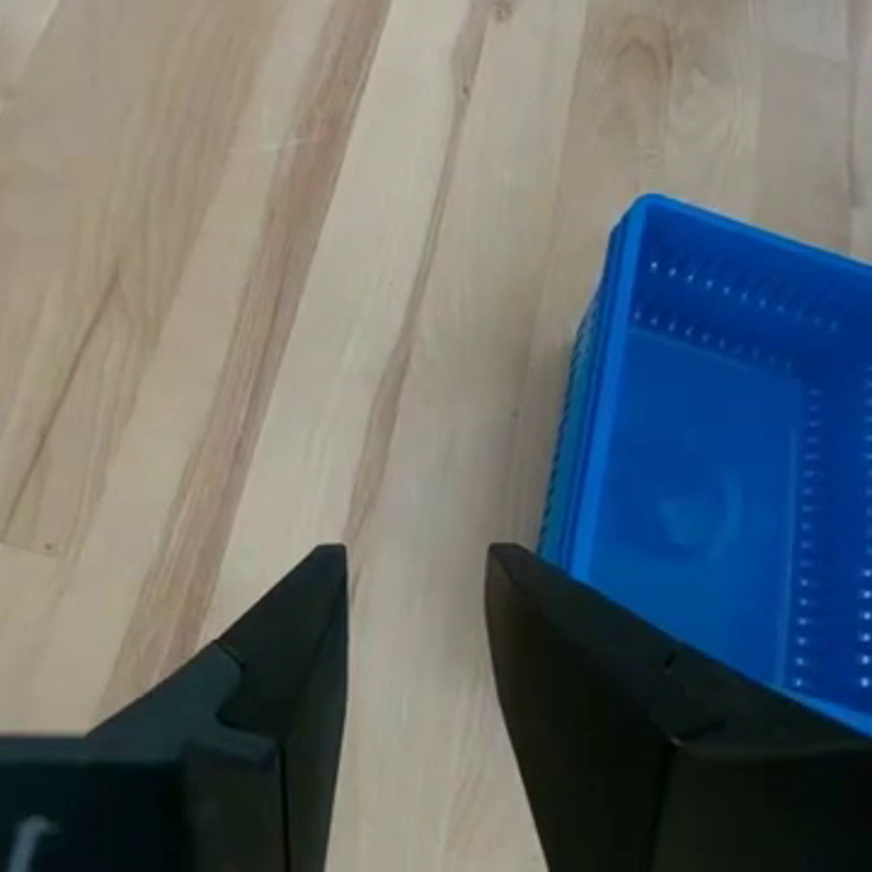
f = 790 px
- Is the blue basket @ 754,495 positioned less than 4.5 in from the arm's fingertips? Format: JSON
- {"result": false}
